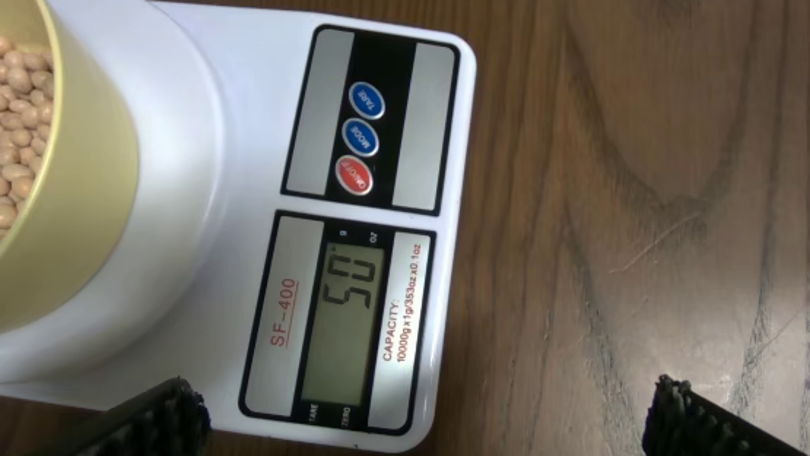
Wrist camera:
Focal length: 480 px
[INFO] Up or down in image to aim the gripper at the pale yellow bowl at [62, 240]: up
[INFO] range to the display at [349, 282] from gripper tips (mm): 73
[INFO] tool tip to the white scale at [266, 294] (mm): 84
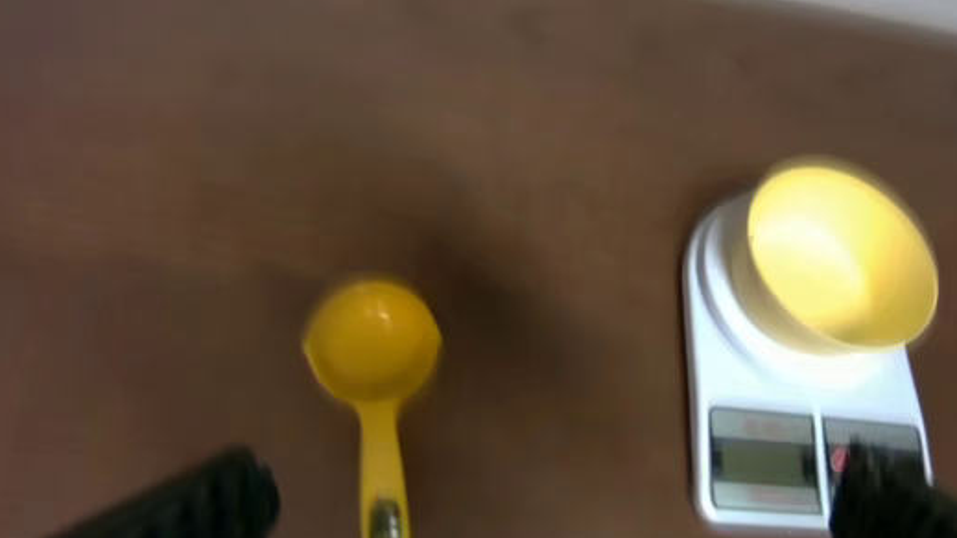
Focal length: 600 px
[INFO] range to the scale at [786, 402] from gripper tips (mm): 297
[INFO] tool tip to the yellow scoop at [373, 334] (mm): 244
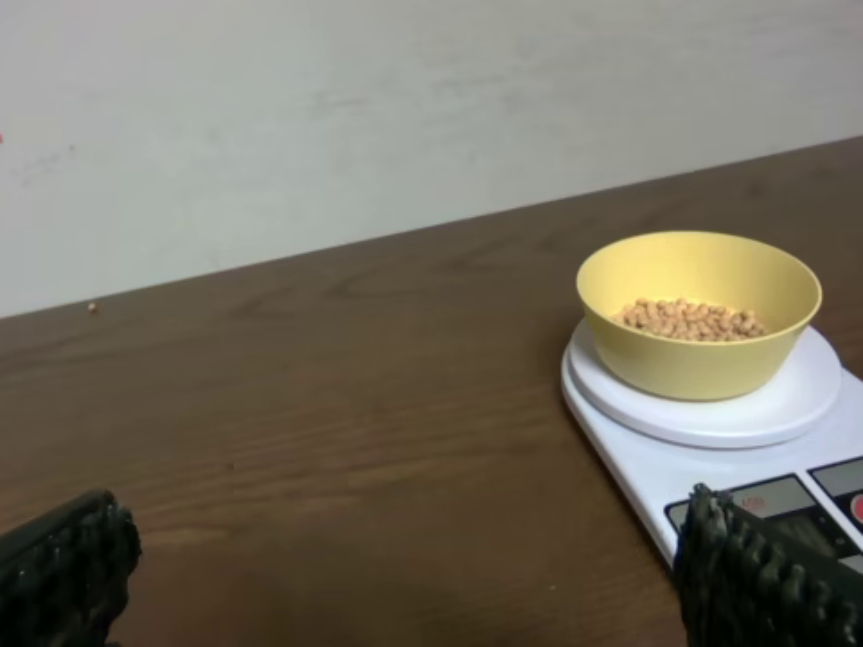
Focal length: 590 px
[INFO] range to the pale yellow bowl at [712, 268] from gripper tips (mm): 315
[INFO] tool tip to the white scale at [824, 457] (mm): 270
